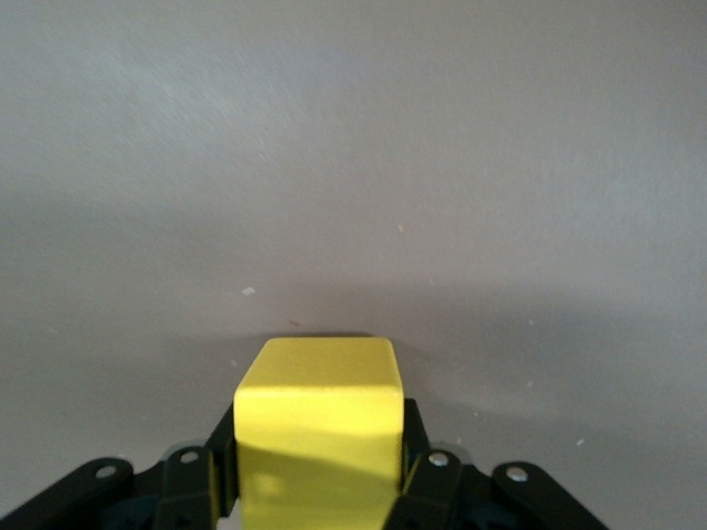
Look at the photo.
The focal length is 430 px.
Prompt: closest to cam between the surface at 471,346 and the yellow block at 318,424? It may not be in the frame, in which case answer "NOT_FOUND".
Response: the yellow block at 318,424

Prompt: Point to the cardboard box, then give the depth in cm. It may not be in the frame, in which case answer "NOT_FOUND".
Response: NOT_FOUND

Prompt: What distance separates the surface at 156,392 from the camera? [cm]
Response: about 18.1cm

